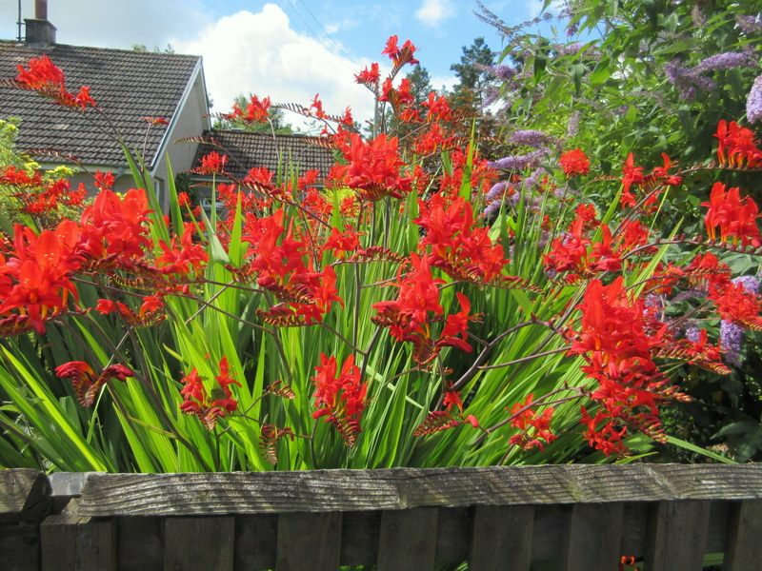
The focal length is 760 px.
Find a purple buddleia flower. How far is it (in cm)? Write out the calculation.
Location: (520, 160)
Opposite edges: (487, 166), (549, 152)
Span in the image = sqrt((549 - 487)^2 + (166 - 152)^2) = 64 px
True span: about 18.9 cm
Distance = focal length * true span / span in the image = 760 * 18.9 / 64 = 224.4 cm
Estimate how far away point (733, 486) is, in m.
1.169
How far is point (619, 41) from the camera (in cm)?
185.2
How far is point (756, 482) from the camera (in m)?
1.177
